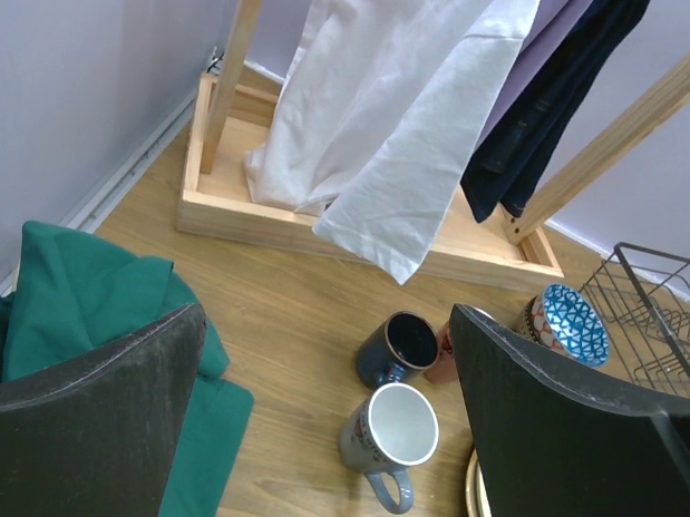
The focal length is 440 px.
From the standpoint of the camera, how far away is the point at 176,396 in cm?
12.6

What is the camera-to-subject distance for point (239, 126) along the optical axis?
0.63 metres

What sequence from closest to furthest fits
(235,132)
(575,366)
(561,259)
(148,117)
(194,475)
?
(575,366) → (194,475) → (148,117) → (235,132) → (561,259)

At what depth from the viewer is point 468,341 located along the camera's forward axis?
0.13 meters

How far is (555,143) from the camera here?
439 millimetres

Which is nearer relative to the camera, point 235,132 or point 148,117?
point 148,117

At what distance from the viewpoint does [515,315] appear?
2.147 feet

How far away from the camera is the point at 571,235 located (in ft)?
2.89

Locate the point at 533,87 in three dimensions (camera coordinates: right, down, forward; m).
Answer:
(0.184, -0.167, 0.423)

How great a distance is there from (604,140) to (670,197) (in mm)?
318

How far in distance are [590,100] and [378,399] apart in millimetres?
625

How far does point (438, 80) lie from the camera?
0.28 metres

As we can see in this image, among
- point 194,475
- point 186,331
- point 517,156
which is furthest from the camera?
point 517,156

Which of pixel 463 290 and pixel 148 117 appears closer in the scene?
pixel 148 117

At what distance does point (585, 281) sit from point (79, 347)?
80.2 centimetres

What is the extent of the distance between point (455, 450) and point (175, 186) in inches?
17.51

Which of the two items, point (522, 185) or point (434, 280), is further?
point (434, 280)

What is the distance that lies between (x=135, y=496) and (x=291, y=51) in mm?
757

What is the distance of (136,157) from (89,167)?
0.08m

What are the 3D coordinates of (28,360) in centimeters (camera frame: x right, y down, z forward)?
(-21.0, 6.8, 28.6)

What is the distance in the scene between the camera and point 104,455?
8.9 cm

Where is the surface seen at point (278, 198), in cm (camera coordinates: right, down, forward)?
(-7.9, -7.1, 51.9)

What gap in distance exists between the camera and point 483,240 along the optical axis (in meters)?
0.72
